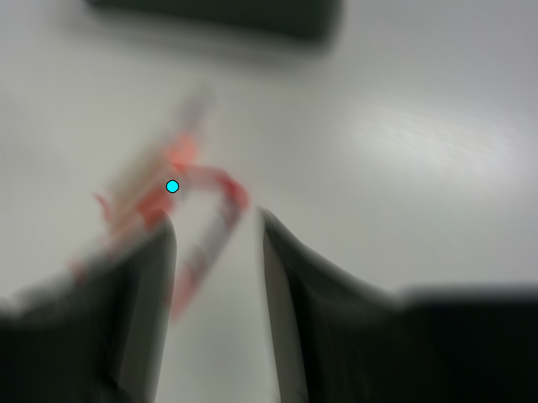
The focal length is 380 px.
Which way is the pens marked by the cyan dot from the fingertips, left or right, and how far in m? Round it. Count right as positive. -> -0.04
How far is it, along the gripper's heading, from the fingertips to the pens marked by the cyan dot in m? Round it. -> 0.12
